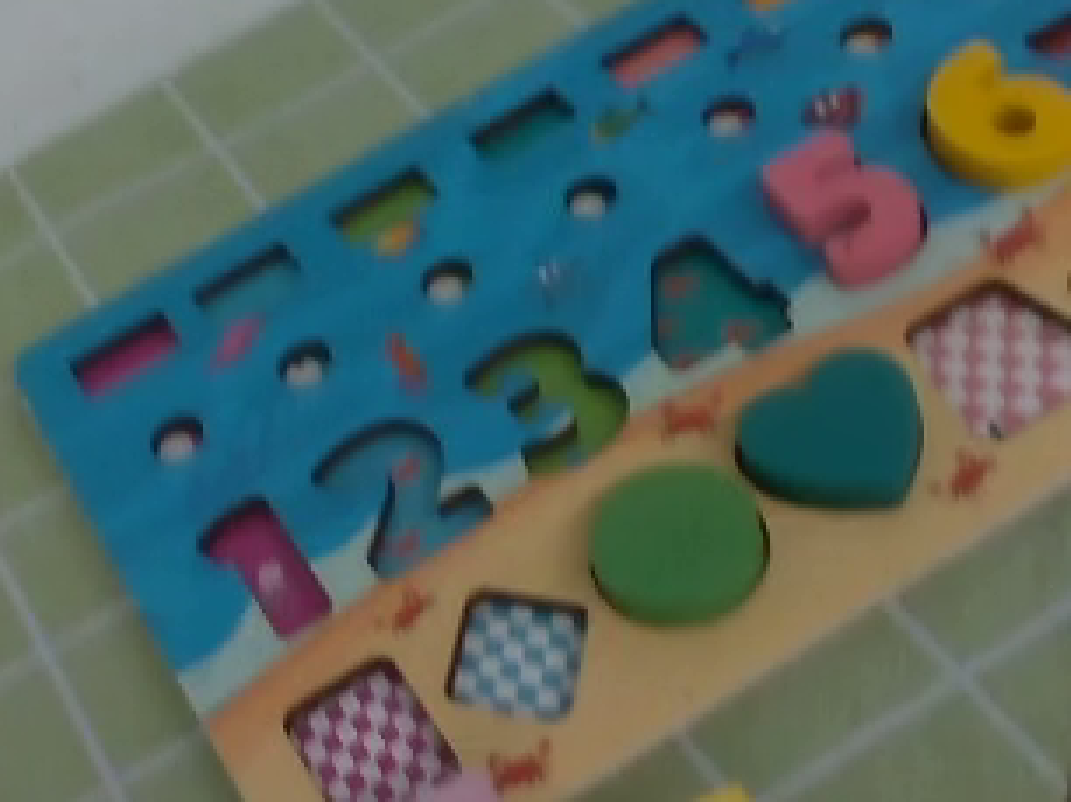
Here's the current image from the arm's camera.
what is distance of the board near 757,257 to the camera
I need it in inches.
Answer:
19.4 inches
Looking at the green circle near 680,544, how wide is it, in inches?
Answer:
1.4 inches
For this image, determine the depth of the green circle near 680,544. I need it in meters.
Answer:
0.426 meters
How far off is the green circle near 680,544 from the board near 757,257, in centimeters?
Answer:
9.2 centimeters
